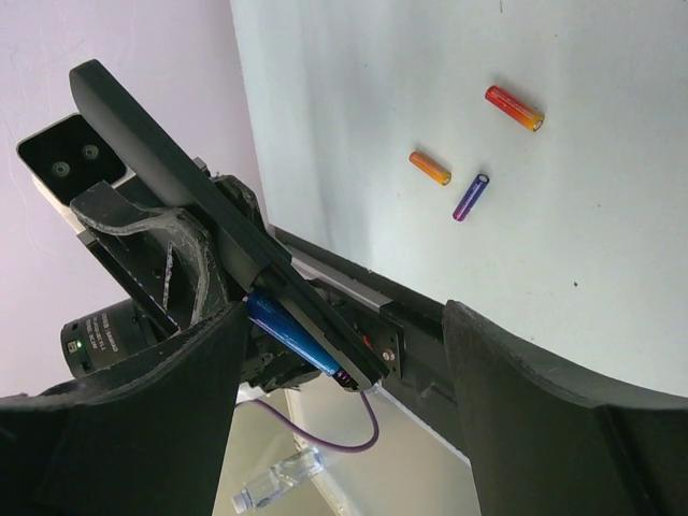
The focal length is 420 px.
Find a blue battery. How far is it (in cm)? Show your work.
Position in the image: (269, 316)
Endpoints: (246, 298), (338, 369)
Apparent size = sqrt((338 - 246)^2 + (369 - 298)^2) = 116 px
Actual size ≈ 4.2 cm
Depth = focal length * actual size / apparent size = 420 * 4.2 / 116 = 15.2 cm
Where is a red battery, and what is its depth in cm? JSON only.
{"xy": [505, 101], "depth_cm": 26.8}
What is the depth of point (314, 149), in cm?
52.1
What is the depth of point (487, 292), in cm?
34.3
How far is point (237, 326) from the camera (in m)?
0.134
